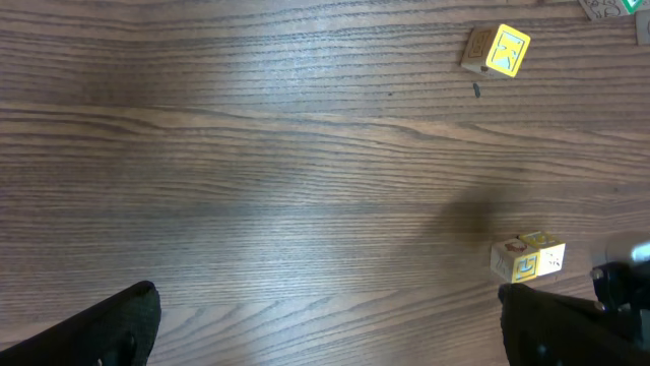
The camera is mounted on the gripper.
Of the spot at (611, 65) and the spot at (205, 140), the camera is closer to the spot at (205, 140).
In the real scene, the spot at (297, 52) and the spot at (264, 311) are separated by 216 millimetres, point to point.
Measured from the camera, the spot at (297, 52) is 230 millimetres away.
